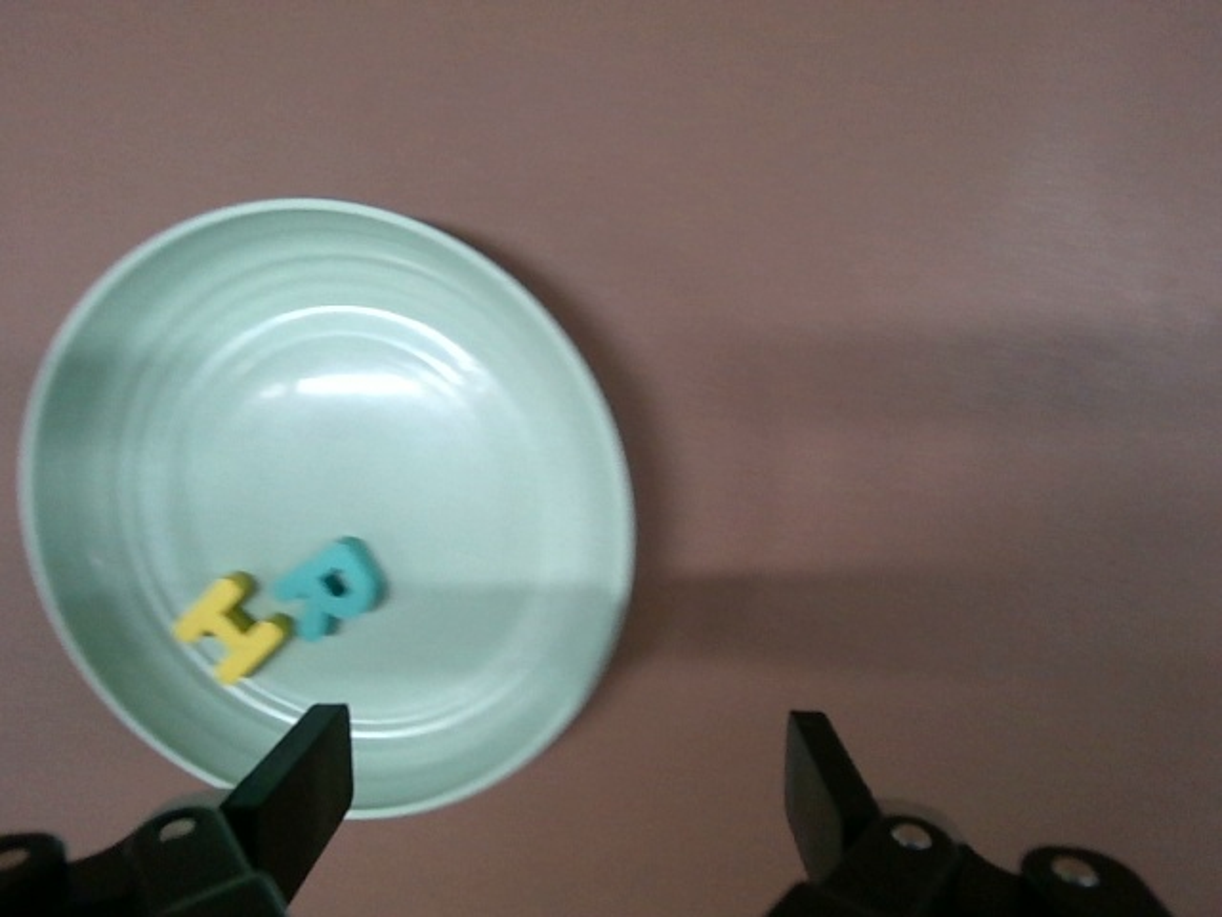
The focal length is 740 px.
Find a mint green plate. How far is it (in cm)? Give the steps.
Location: (291, 377)
Edge pixels: (24, 436), (630, 570)
Apparent size = sqrt((630 - 24)^2 + (570 - 436)^2) = 621 px
Real size: about 19.9 cm
Depth = focal length * real size / apparent size = 740 * 19.9 / 621 = 23.7 cm
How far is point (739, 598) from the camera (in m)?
0.249
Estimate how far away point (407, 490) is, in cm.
25.0
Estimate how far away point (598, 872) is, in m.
0.270
